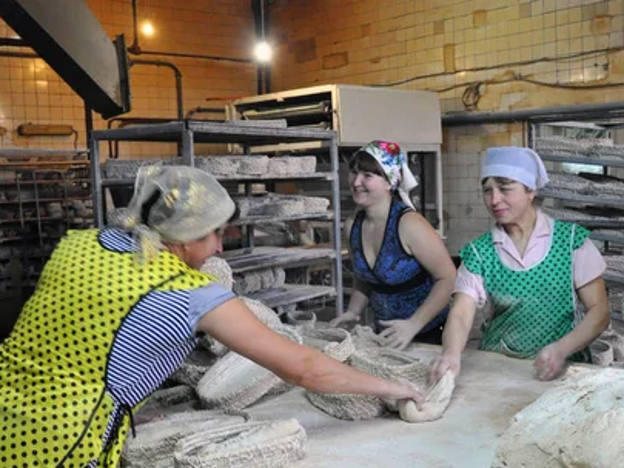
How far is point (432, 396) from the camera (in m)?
2.20
